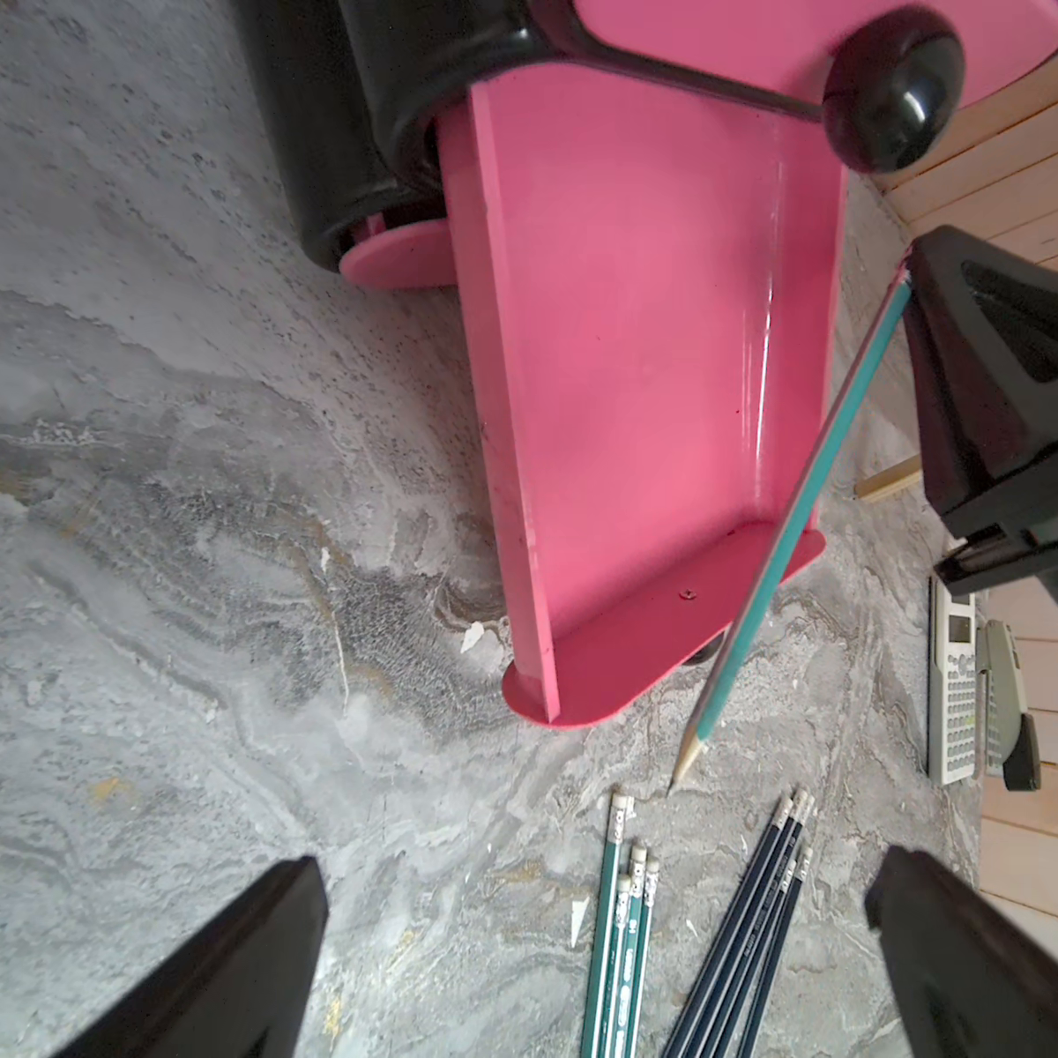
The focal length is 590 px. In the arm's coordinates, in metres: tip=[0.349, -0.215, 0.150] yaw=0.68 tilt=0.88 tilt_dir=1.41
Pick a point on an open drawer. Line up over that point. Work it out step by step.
Open drawer: at (638, 366)
Where the gripper would land: (327, 731)
Gap right in the image ≈ 0.088 m
Gap up in the image ≈ 0.119 m
Image right, in the arm's axes = (cos(yaw), sin(yaw)) = (cos(0.68), sin(0.68)) = (0.778, 0.629)
Image up, in the arm's axes = (-sin(yaw), cos(yaw)) = (-0.629, 0.778)
Move = gap right × image right + gap up × image up = 0.088 × (0.778, 0.629) + 0.119 × (-0.629, 0.778) = (-0.006, 0.148) m
Target = tip + move = (0.349, -0.215) + (-0.006, 0.148) = (0.343, -0.067) m
Distance to move = √((-0.006)² + 0.148²) = 0.148 m
Lined up to begin with (within 0.02 m)? 0.148 ≥ 0.02, so no
